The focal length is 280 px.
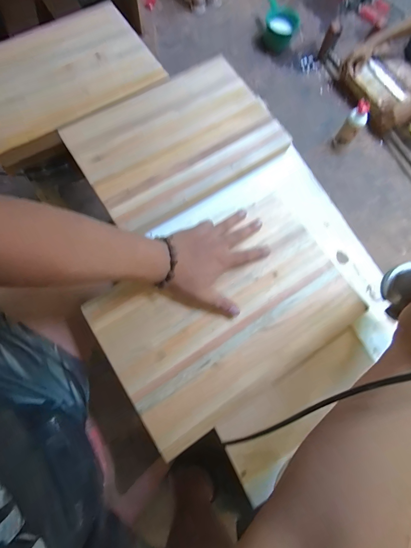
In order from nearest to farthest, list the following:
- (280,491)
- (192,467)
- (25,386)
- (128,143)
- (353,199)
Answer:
(280,491), (25,386), (128,143), (192,467), (353,199)

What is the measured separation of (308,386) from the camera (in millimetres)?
445

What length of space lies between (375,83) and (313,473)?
1.536 meters

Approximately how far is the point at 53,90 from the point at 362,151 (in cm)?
121.9

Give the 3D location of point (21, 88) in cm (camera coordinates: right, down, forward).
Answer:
(-38.2, -38.4, 57.5)

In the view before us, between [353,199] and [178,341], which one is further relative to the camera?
[353,199]

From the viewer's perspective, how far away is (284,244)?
1.539ft

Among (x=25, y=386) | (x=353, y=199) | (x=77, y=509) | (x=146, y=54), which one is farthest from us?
(x=353, y=199)

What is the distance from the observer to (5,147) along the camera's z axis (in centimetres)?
52.9

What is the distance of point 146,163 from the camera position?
0.513 m

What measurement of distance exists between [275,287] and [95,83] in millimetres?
569

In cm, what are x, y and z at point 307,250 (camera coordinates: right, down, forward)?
(17.3, -4.0, 46.9)

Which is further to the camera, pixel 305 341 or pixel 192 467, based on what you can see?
pixel 192 467

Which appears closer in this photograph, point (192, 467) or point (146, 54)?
point (146, 54)

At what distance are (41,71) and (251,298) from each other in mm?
648

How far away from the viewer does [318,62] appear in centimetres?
135.6

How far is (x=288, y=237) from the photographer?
47.5cm

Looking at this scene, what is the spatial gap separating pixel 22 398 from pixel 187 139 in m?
0.507

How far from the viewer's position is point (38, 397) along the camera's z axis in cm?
39.7

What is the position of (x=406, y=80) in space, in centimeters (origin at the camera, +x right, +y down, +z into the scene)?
(90.8, -87.3, 125.3)

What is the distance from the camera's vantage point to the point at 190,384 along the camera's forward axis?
402 millimetres

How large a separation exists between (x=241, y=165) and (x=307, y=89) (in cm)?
111.6

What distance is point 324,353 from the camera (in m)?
0.457
